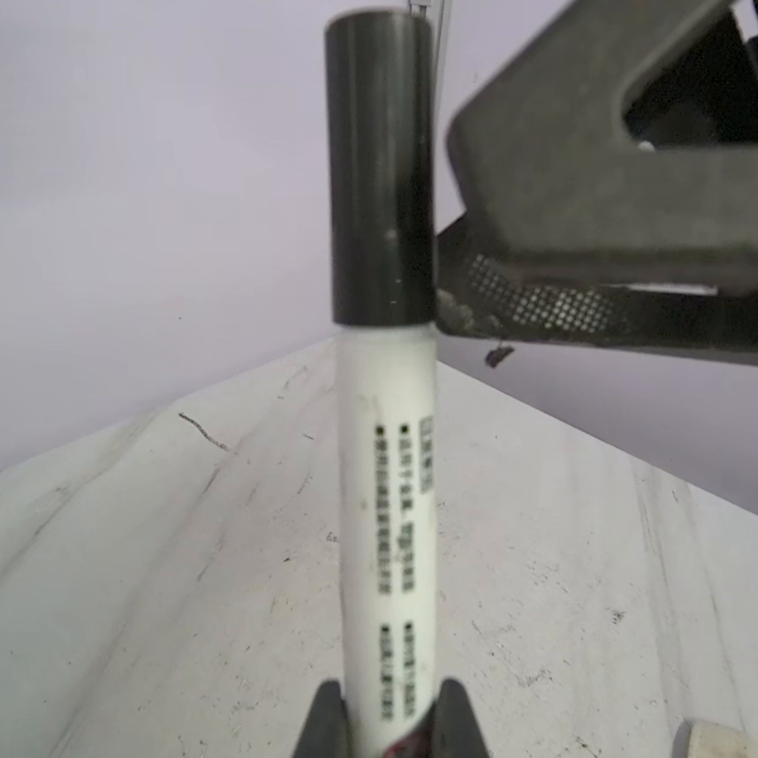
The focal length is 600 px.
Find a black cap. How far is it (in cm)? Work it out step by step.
Position in the image: (377, 42)
Endpoints: (330, 170), (430, 167)
Apparent size = √((430 - 330)² + (170 - 167)²) = 100 px
True size ≈ 1.2 cm
Depth = focal length × true size / apparent size = 600 × 1.2 / 100 = 7.2 cm
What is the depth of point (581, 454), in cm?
55.2
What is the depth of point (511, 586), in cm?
41.1
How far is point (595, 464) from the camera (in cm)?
54.3
